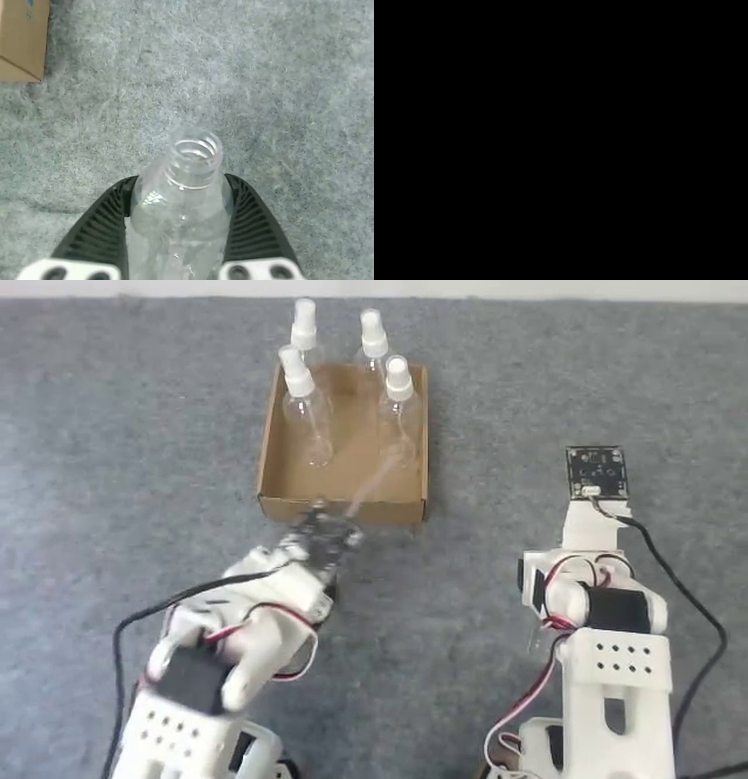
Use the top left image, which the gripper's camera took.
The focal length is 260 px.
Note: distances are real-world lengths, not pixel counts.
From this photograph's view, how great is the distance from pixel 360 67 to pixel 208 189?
0.520 ft

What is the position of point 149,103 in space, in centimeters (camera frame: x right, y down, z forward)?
(-3.1, -2.7, 19.4)

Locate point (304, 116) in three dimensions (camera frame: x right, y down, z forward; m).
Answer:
(0.082, -0.018, 0.193)

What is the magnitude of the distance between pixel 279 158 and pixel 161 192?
0.340 ft

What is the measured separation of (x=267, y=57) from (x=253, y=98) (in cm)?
3.3

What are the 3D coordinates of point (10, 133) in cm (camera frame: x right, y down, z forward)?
(-13.2, -0.5, 19.2)

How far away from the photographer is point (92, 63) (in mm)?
196

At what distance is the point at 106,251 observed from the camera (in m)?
0.085

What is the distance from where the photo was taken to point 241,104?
0.194 meters

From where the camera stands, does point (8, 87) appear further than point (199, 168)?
Yes

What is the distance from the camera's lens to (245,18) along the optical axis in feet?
0.651

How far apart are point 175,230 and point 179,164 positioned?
0.103 ft

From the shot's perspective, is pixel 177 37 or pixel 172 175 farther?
pixel 177 37

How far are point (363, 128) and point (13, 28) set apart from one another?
0.789 ft

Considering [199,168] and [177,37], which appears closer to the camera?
[199,168]

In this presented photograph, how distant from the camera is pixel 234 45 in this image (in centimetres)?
19.7

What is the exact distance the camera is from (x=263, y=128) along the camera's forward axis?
0.193 m

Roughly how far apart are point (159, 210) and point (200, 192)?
0.068ft

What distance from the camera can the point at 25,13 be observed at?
166mm

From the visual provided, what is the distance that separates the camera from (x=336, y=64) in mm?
196

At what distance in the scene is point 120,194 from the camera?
11.5 cm
